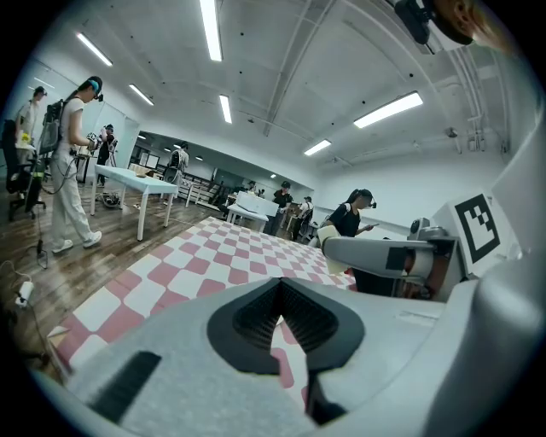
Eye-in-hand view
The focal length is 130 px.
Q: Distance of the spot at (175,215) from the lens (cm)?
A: approximately 247.1 cm
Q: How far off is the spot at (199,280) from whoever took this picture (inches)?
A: approximately 11.8 in
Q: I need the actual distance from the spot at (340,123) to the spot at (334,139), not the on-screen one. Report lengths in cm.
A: approximately 66.2 cm
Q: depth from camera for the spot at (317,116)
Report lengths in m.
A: approximately 2.605 m
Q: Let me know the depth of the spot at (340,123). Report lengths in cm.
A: approximately 246.5 cm
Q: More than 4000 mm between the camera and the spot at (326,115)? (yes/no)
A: no
